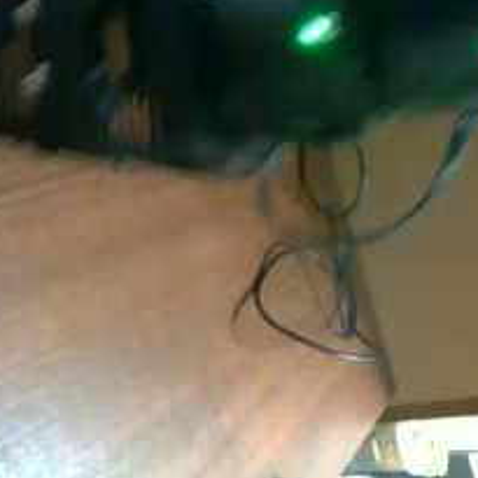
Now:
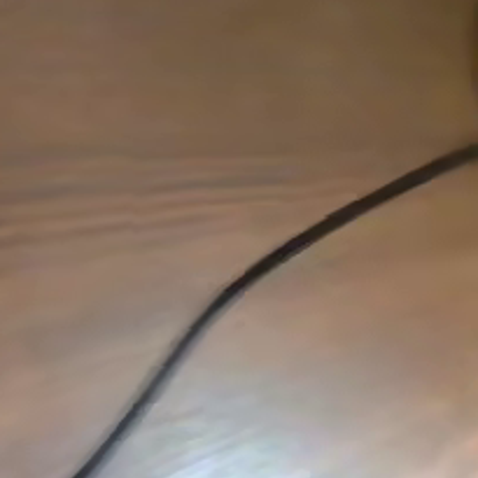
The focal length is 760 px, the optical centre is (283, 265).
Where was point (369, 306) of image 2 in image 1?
[96, 305]
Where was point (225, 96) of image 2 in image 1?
out of view
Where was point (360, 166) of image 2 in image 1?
[67, 166]
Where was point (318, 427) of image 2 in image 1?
[56, 437]
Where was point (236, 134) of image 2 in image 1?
out of view
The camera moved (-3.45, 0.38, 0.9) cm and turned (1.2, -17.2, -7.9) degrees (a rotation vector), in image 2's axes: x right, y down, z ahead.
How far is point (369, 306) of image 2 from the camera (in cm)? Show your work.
In image 1: (96, 305)
Lens distortion: small
Without the rotation = (96, 305) rotated by (-1.2, 17.2, 7.9) degrees = (322, 310)
Shift in x = 322 - 369 = -47 px
Pixels from centre = 322 - 283 = 39 px
Depth = (focal length · move right - pixels from centre · move ahead) / shift = (760 · (-3.45) - 39 · 0.9) / (-47) = (-2622 - 35.1) / (-47) = -2657.1 / (-47) = 56.5 cm
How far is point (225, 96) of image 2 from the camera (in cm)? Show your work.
In image 1: out of view, so can't triangulate
Estimated depth ≈ 47.9 cm
